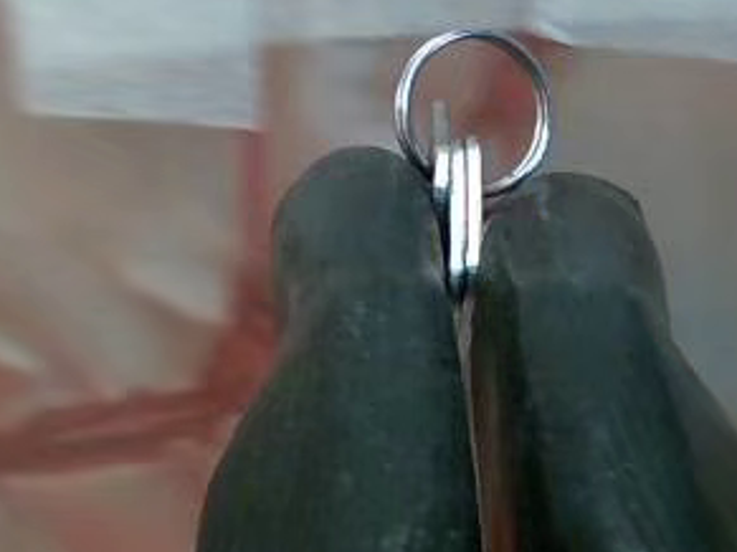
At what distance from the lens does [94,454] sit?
0.521ft

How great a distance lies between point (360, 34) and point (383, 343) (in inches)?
2.45

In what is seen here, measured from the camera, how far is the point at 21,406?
15.8 cm

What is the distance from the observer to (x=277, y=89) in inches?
5.04

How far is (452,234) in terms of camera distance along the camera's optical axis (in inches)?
4.57

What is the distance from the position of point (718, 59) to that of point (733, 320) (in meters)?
0.033

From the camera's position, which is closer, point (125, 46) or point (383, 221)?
point (383, 221)

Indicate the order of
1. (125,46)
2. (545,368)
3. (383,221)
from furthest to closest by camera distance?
1. (125,46)
2. (383,221)
3. (545,368)

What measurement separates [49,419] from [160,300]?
0.029 m

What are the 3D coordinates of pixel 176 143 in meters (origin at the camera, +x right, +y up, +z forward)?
(-0.025, 0.018, 0.134)

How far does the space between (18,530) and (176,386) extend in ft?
0.135

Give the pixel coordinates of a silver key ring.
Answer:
(472, 112)

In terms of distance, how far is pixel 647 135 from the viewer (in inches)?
4.76

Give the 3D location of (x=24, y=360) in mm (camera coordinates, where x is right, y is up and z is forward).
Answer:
(-51, -12, 155)

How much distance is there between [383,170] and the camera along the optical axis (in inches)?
4.52

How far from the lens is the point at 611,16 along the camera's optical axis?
0.116 metres

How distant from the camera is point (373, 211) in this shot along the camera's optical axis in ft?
0.345

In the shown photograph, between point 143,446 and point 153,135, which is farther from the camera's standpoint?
point 143,446
